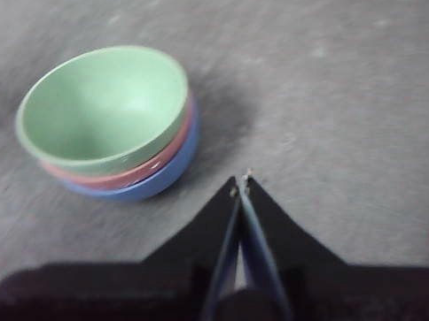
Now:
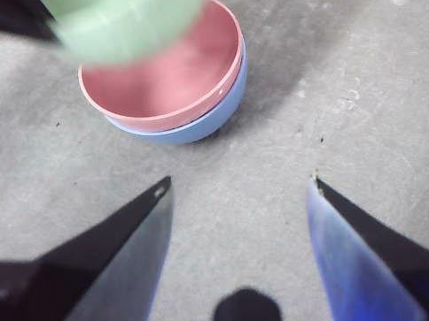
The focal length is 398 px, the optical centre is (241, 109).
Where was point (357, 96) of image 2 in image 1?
[293, 138]
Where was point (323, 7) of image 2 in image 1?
[257, 62]
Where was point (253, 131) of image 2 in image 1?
[201, 178]
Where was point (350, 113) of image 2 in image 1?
[288, 154]
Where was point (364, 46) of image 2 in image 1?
[295, 94]
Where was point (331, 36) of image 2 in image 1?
[266, 87]
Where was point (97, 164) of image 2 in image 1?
[47, 226]
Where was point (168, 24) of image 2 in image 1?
moved
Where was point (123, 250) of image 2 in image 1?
on the gripper
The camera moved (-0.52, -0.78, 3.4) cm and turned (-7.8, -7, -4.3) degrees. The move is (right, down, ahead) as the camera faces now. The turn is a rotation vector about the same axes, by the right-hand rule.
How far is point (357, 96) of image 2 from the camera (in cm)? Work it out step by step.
Match in image 1: (293, 138)
Lens distortion: small
Without the rotation = (293, 138) rotated by (7.8, 7, 4.3) degrees = (343, 90)
Parallax in x = 343 − 357 = -14 px
Pixels from centre = 343 − 241 = 102 px
Depth = (focal length × move right − pixels from centre × move ahead) ÷ parallax = (398 × (-0.52) − 102 × 3.4) ÷ (-14) = (-206.96 − 346.8) ÷ (-14) = -553.76 ÷ (-14) = 39.6 cm
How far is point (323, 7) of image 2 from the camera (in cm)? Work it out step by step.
Match in image 1: (257, 62)
Lens distortion: small
Without the rotation = (257, 62) rotated by (7.8, 7, 4.3) degrees = (313, 8)
Parallax in x = 313 − 323 = -10 px
Pixels from centre = 313 − 241 = 72 px
Depth = (focal length × move right − pixels from centre × move ahead) ÷ parallax = (398 × (-0.52) − 72 × 3.4) ÷ (-10) = (-206.96 − 244.8) ÷ (-10) = -451.76 ÷ (-10) = 45.2 cm
